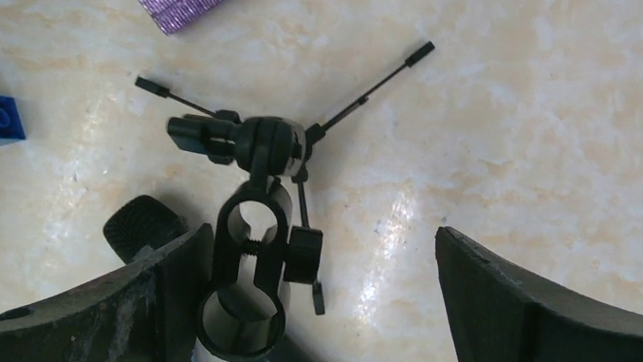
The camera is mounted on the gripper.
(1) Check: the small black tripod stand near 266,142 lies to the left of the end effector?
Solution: Yes.
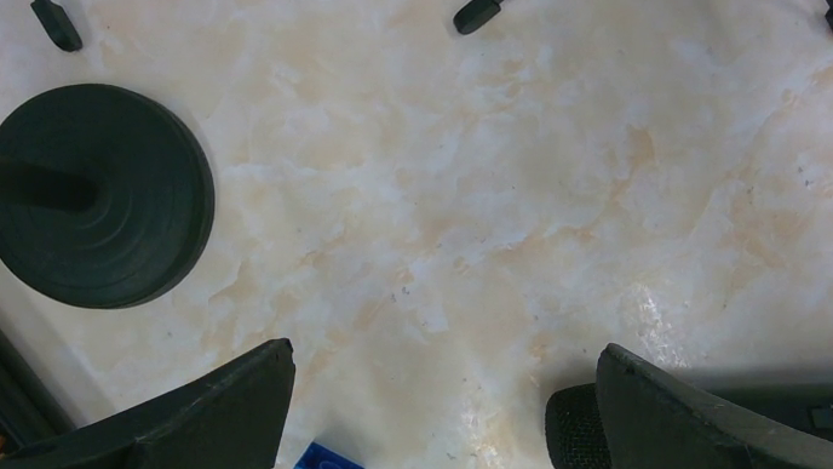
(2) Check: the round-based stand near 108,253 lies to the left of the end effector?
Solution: Yes.
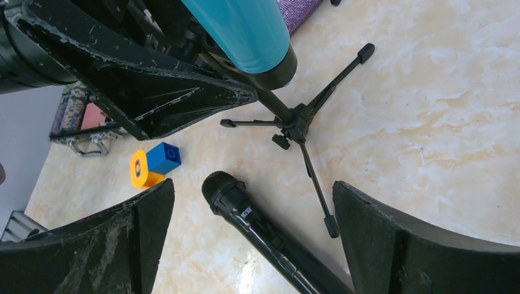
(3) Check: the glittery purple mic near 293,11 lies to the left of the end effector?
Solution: No.
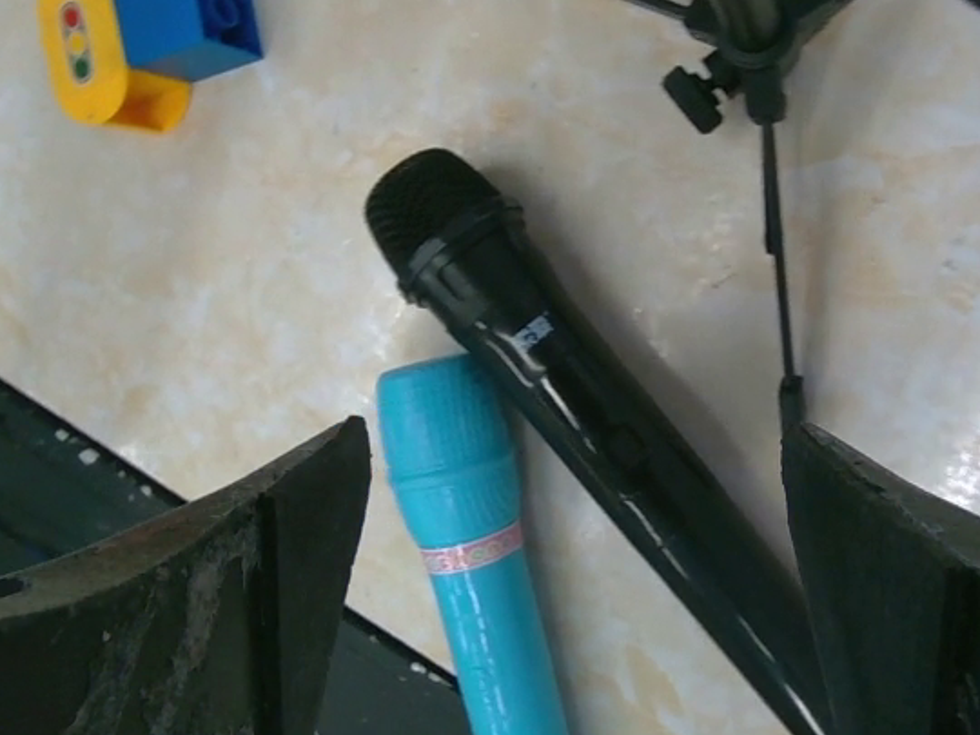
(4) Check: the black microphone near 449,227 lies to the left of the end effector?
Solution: Yes.
